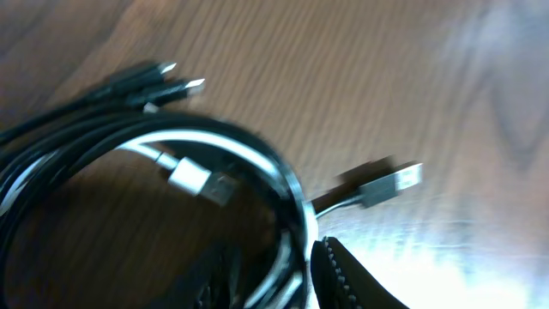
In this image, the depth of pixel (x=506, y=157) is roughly 169 mm.
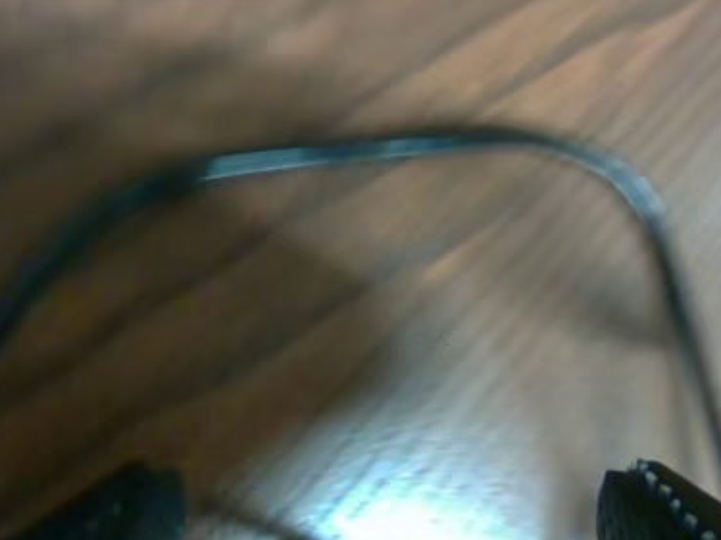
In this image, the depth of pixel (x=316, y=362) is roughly 113 mm.
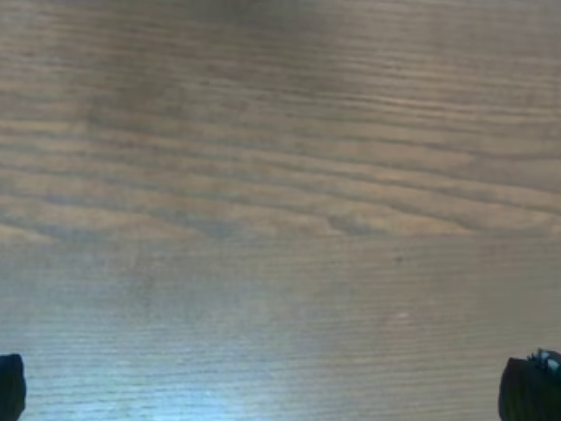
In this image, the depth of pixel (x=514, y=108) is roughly 381 mm.
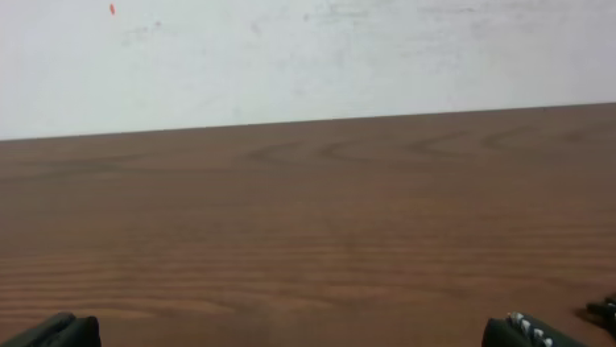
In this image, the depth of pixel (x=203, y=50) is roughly 561 mm.
